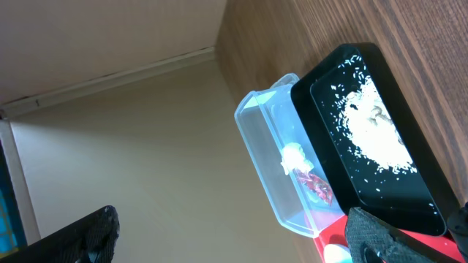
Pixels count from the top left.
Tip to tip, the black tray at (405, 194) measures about 29.0 cm.
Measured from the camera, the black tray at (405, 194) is 35.0 cm away.
